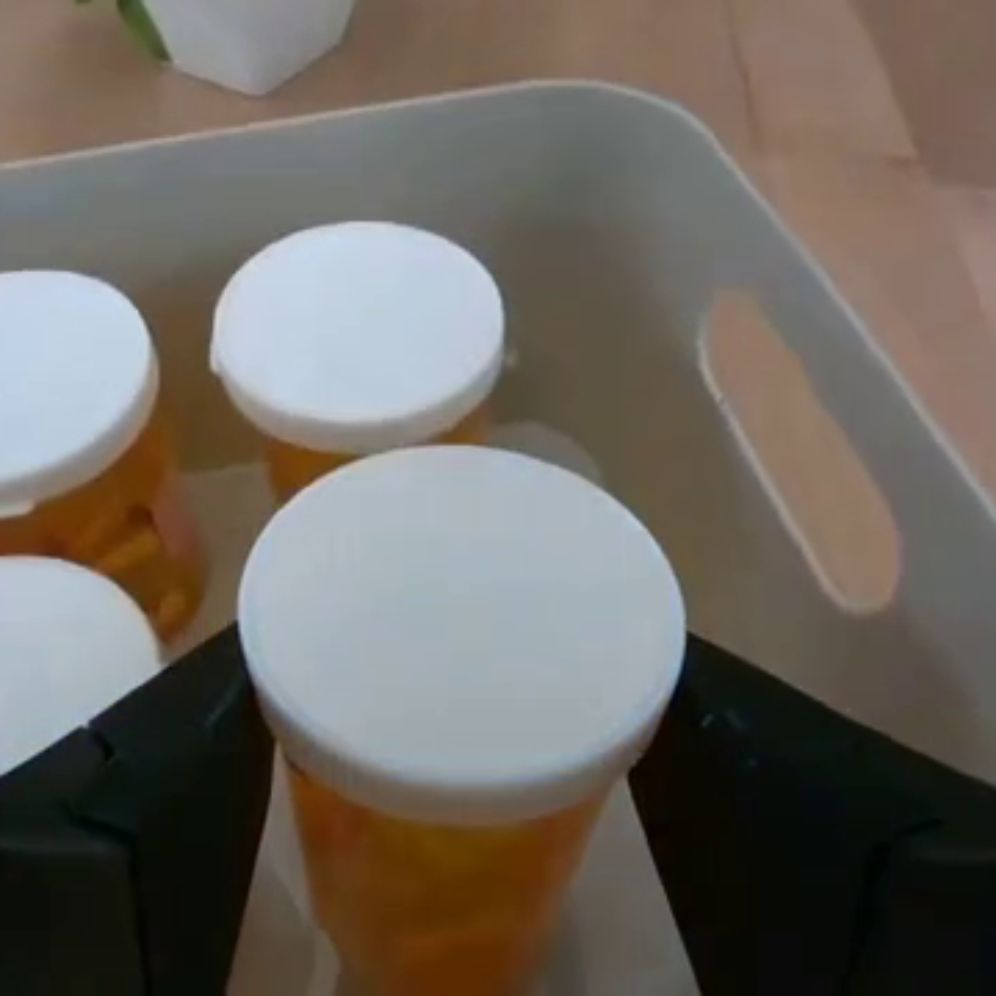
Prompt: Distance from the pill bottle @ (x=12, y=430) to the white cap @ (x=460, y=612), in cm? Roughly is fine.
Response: Approx. 8 cm.

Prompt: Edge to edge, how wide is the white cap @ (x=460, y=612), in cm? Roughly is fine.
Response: Approx. 4 cm.

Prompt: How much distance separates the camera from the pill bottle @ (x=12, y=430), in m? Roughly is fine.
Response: Approx. 0.14 m.

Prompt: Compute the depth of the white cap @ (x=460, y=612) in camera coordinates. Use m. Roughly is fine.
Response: Approx. 0.09 m.

